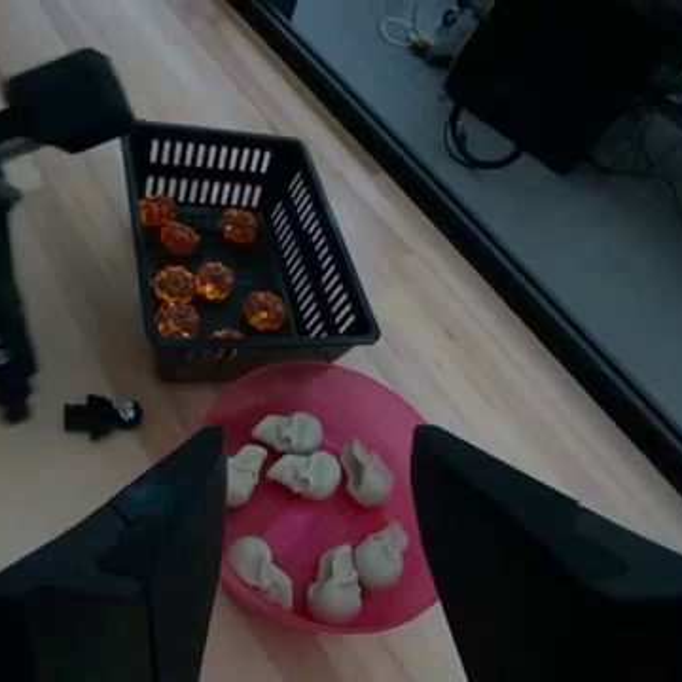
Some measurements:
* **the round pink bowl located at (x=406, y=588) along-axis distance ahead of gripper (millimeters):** 111
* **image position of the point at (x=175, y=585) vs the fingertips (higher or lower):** lower
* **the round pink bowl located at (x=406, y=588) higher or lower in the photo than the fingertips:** lower
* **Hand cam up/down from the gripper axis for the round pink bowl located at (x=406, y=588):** down
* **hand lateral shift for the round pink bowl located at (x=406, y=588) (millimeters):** 52 right
